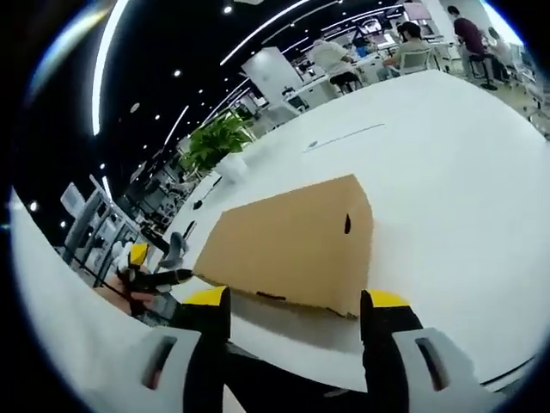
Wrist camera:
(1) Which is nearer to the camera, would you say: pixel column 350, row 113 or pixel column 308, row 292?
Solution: Pixel column 308, row 292.
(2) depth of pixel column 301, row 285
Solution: Roughly 0.149 m.
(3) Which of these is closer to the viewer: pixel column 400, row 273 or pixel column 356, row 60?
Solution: Pixel column 400, row 273.
